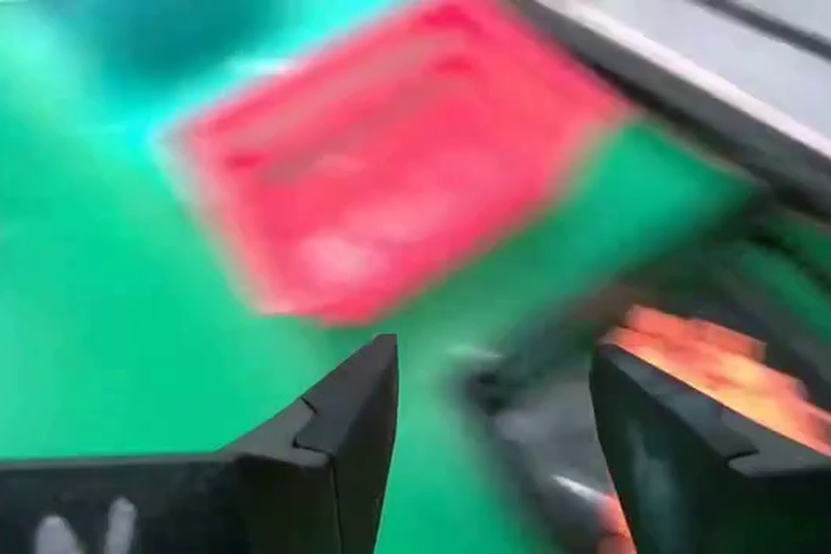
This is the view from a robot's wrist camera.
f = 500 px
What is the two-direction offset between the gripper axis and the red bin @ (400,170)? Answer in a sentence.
The sideways and vertical offset from the gripper's axis to the red bin @ (400,170) is 3.6 cm to the left and 1.7 cm up.
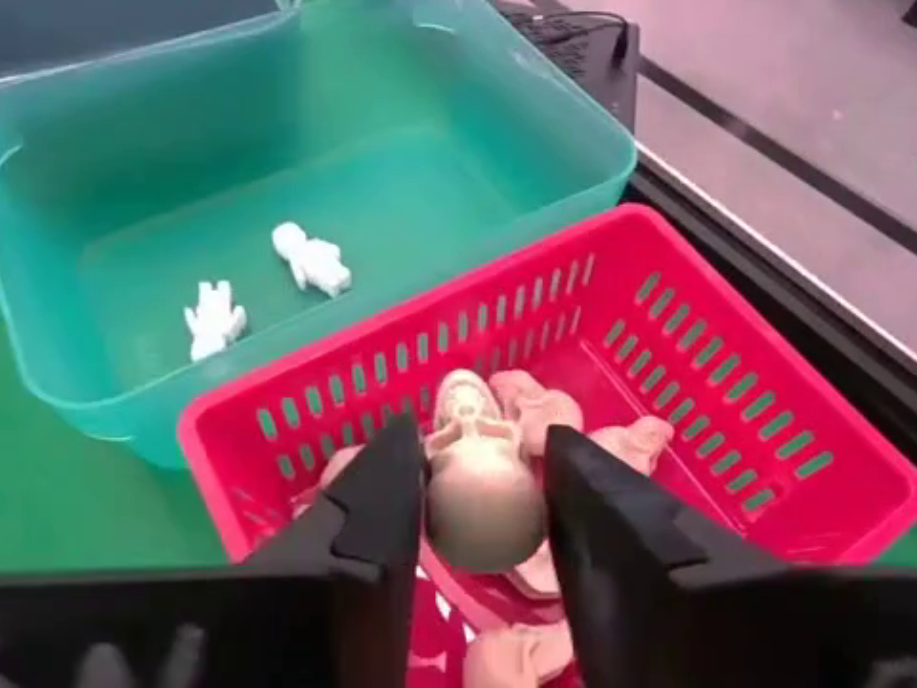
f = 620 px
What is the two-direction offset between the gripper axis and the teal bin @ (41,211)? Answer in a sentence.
The sideways and vertical offset from the gripper's axis to the teal bin @ (41,211) is 14.9 cm to the left and 2.3 cm up.
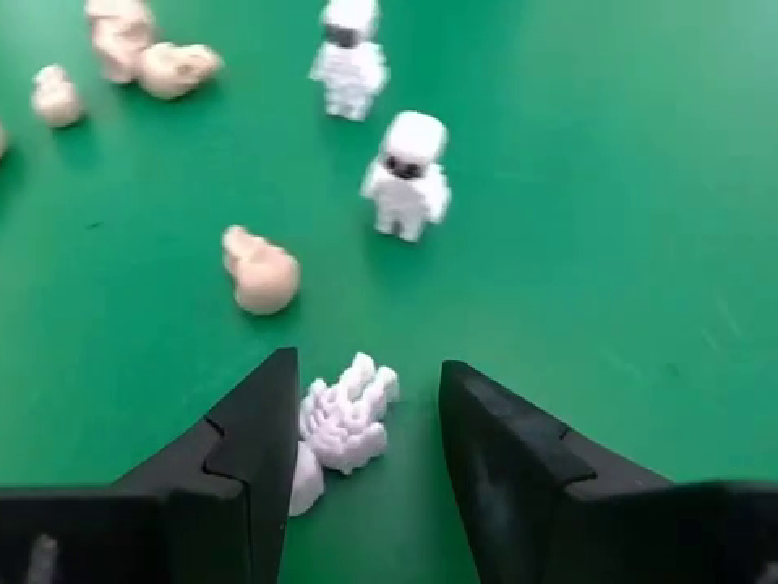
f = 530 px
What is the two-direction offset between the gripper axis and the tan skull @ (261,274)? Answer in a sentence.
The sideways and vertical offset from the gripper's axis to the tan skull @ (261,274) is 2.3 cm to the left and 1.9 cm up.
